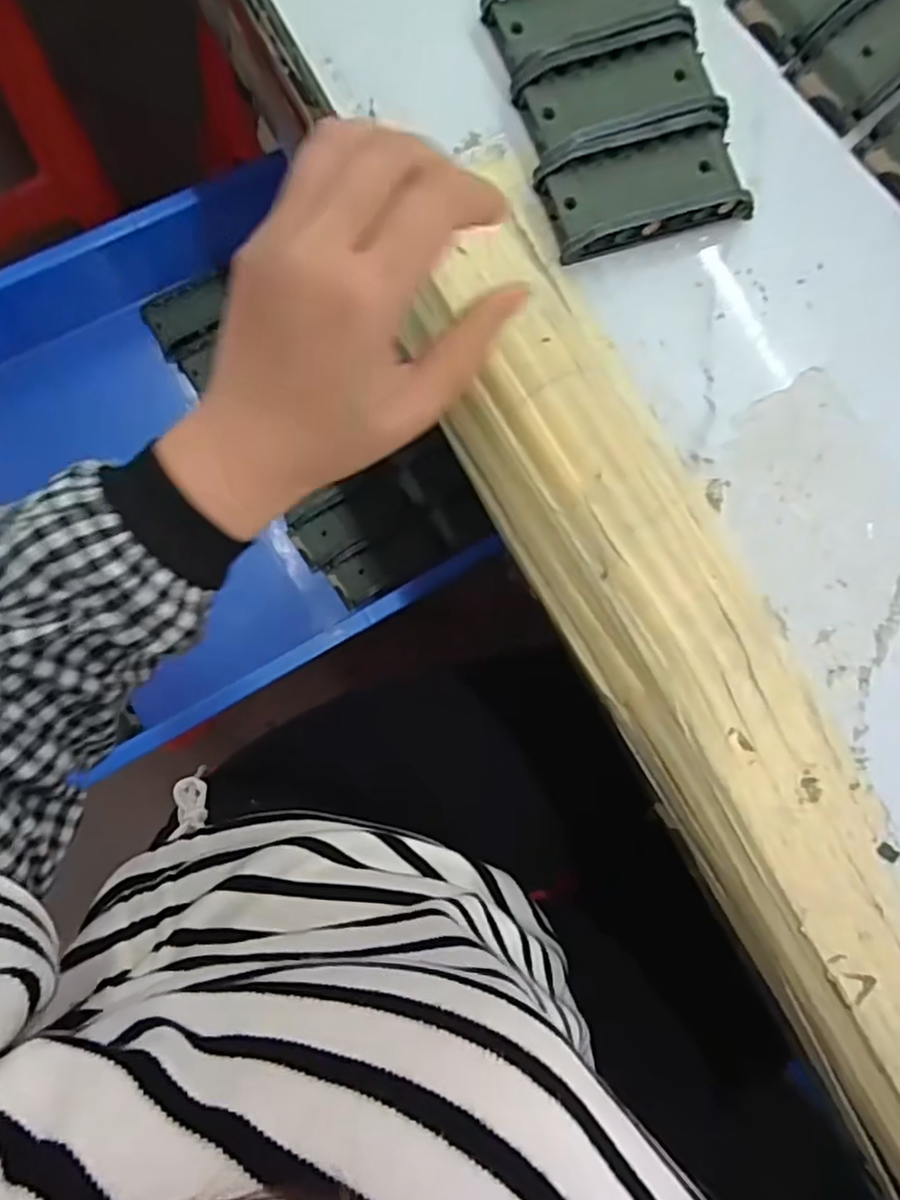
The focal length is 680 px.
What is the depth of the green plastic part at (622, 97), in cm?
30.9
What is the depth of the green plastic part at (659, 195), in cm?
30.6
